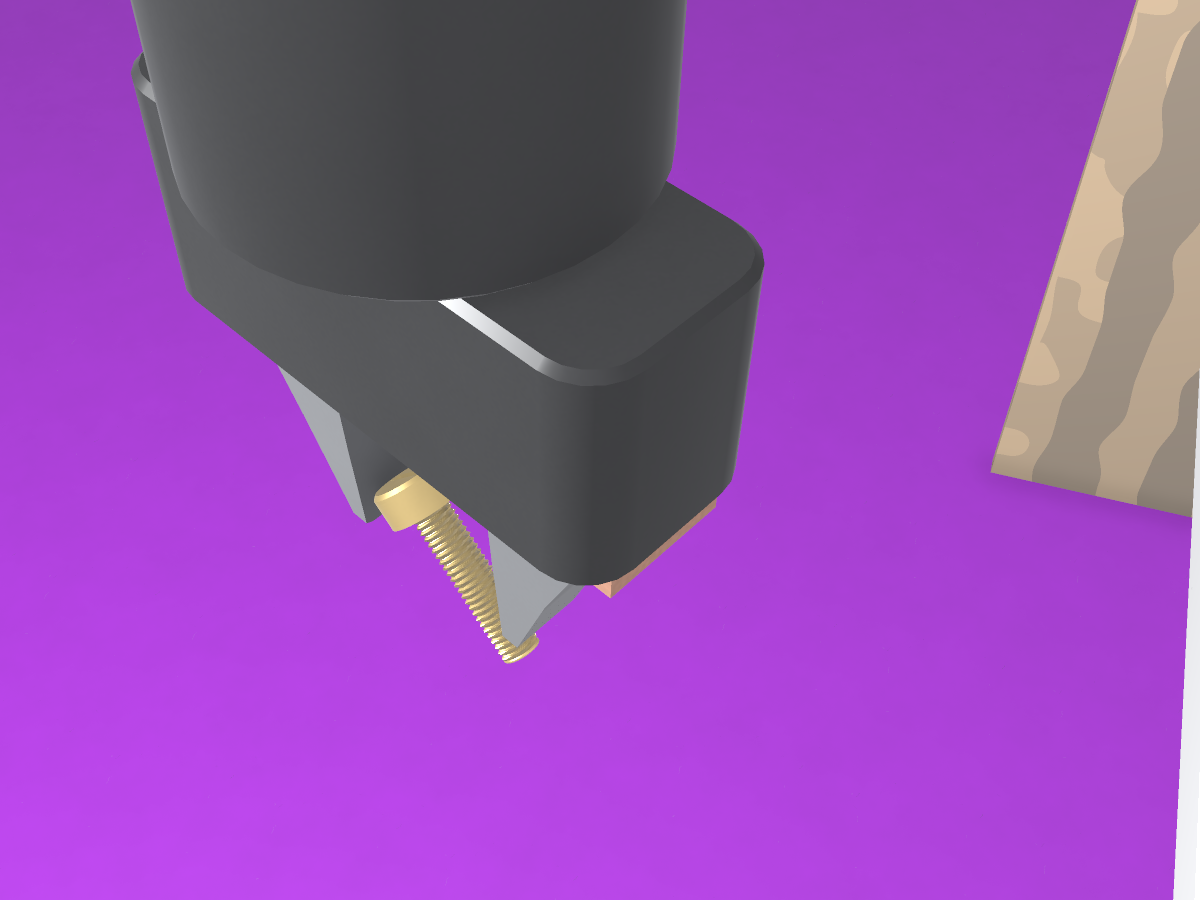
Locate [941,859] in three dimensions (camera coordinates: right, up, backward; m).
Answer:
(0.331, -0.397, -1.411)

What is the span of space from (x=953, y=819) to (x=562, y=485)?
1351 millimetres

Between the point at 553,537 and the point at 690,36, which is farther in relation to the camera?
the point at 690,36

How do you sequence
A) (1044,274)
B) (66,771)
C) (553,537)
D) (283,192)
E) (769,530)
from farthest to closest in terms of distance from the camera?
1. (1044,274)
2. (769,530)
3. (66,771)
4. (553,537)
5. (283,192)

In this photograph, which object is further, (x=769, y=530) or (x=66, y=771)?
(x=769, y=530)

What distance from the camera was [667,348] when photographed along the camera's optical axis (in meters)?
0.175

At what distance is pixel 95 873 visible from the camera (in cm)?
139.8

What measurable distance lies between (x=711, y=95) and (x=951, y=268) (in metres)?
0.504

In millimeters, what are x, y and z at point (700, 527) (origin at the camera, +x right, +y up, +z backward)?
(116, -90, -1682)

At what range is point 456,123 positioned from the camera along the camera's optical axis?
0.510 feet

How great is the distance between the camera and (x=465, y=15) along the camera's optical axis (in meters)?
0.146

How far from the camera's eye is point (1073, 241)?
1.468m

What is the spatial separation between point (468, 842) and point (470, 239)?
1322mm

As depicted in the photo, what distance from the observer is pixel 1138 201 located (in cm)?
141.2

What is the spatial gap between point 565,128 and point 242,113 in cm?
3.5

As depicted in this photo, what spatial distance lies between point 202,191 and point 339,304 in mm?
30

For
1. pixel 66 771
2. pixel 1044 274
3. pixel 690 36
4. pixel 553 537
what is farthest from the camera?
pixel 690 36

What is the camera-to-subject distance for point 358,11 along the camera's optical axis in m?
0.144

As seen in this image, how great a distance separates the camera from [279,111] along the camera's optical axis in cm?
15.6

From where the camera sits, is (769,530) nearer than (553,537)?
No

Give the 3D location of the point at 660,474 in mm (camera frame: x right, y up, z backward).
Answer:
(8, -3, -192)

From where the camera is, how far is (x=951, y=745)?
1494mm

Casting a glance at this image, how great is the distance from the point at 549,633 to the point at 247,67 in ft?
4.760
